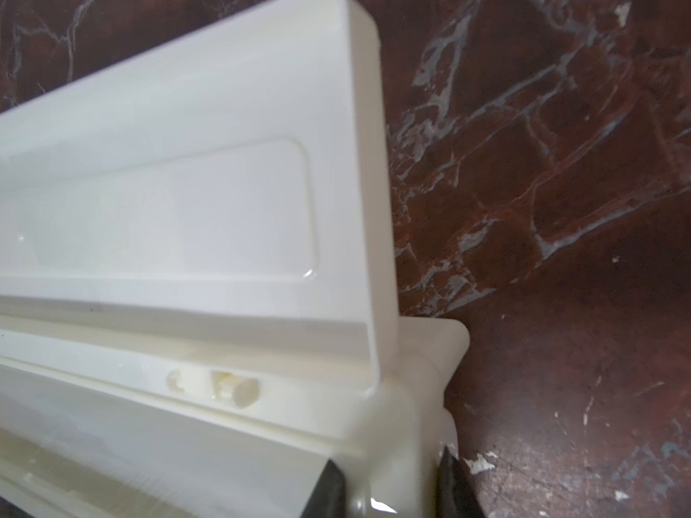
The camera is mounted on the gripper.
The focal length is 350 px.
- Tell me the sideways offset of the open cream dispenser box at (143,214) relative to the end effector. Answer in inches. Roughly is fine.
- 3 inches left.
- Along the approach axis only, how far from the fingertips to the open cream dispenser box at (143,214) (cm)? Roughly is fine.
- Approx. 3 centimetres.
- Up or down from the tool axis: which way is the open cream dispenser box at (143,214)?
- Up.
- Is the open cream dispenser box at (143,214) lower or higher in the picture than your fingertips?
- Higher.
